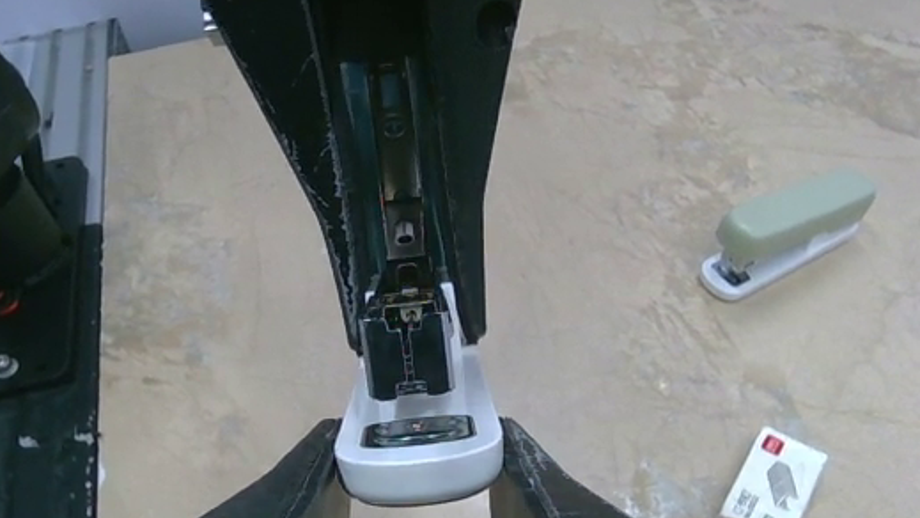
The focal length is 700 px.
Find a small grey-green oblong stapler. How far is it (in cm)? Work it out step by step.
Position in the image: (770, 236)
Endpoints: (700, 274), (871, 181)
Size in pixels = √((871 - 700)² + (274 - 181)²) = 195 px
Physical size ≈ 10.7 cm
Depth = focal length · physical size / size in pixels = 700 · 10.7 / 195 = 38.4 cm
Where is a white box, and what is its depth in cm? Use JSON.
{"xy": [764, 506], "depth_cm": 30.5}
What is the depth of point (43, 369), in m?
0.39
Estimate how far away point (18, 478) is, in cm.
35.4
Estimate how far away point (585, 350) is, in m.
0.38
